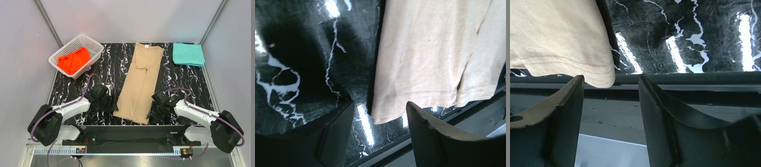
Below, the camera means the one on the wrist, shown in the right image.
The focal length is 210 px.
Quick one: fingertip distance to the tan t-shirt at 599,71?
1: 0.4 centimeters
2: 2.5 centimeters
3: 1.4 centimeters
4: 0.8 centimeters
2: 2.5 centimeters
